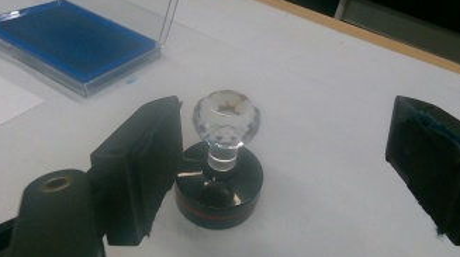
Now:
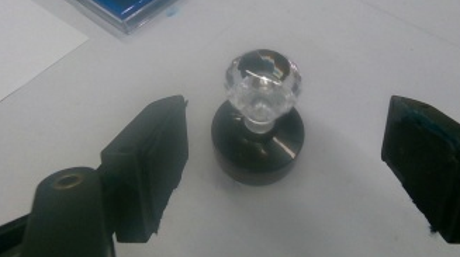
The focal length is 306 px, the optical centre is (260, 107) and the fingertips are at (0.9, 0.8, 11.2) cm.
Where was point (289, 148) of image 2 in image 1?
[249, 187]
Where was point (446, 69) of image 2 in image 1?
[377, 125]
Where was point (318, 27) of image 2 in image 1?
[265, 93]
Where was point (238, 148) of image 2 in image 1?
[201, 188]
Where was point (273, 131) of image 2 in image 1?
[235, 171]
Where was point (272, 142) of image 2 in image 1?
[233, 182]
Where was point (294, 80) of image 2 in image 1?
[255, 114]
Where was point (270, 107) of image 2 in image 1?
[236, 133]
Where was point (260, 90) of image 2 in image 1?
[226, 121]
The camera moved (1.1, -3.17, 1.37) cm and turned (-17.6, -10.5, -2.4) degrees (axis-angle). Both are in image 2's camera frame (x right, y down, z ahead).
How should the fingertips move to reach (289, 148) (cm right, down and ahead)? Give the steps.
Match in image 1: (249, 187)
Lens distortion: small
Without the rotation = (249, 187) rotated by (17.6, 10.5, 2.4) degrees = (304, 92)
Parallax in y = 92 − 148 = -56 px
Pixels from centre = 92 − 107 = -15 px
Depth = (focal length × move down − pixels from centre × move ahead) / parallax = (306 × (-3.17) − (-15) × 1.37) / (-56) = (-970.02 − (-20.55)) / (-56) = -949.47 / (-56) = 17.0 cm
Right of the camera = (x − centre x) × depth / focal length = (289 − 260) × 17.0 / 306 = 1.6 cm
Down from the camera = (y − centre y) × depth / focal length = (148 − 107) × 17.0 / 306 = 2.3 cm
From the fingertips = (right, down, depth) − fingertips = (1.6, 2.3, 17.0) − (0.9, 0.8, 11.2) = (0.7, 1.5, 5.8) cm
Between the fingers? no
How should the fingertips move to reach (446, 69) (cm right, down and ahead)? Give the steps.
Match in image 1: (377, 125)
Lens distortion: small
Without the rotation = (377, 125) rotated by (17.6, 10.5, 2.4) degrees = (453, 33)
Parallax in y = 33 − 69 = -36 px
Pixels from centre = 33 − 107 = -74 px
Depth = (focal length × move down − pixels from centre × move ahead) / parallax = (306 × (-3.17) − (-74) × 1.37) / (-36) = (-970.02 − (-101.38)) / (-36) = -868.64 / (-36) = 24.1 cm
Right of the camera ≈ 14.8 cm
Down from the camera ≈ -3.0 cm
From the fingertips = (right, down, depth) − fingertips = (14.8, -3.0, 24.1) − (0.9, 0.8, 11.2) = (13.9, -3.8, 12.9) cm
Between the fingers? no
